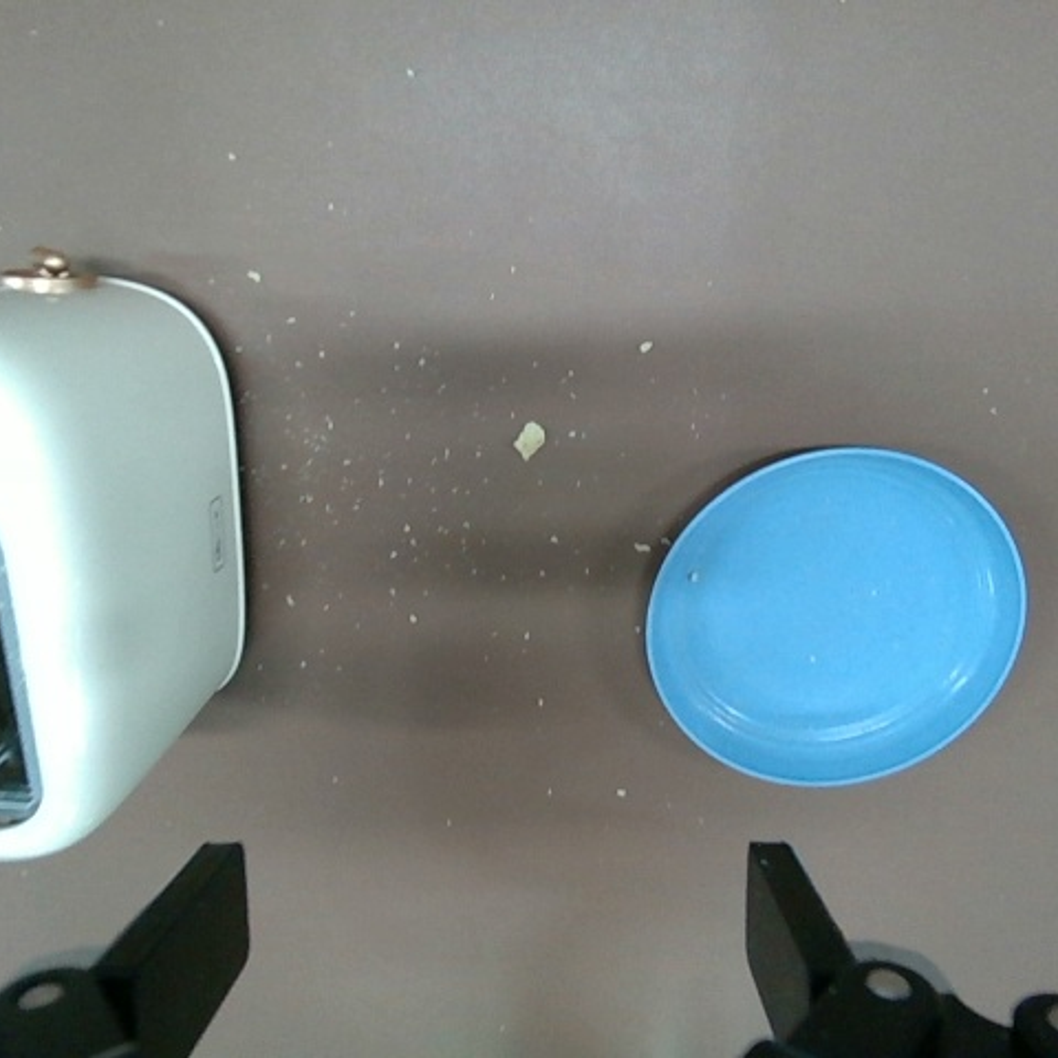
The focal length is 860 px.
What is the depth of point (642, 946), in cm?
56.1
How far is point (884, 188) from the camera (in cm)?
39.3
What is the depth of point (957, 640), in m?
0.464
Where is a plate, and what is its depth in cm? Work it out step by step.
Pixel: (838, 607)
Edge pixels: (649, 616), (1023, 616)
Size in pixels = 1023 − 649 = 374 px
Actual size ≈ 19.7 cm
Distance from the camera = focal length × actual size ÷ size in pixels = 860 × 19.7 ÷ 374 = 45.3 cm
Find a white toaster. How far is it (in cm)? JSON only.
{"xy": [45, 545], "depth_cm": 29.8}
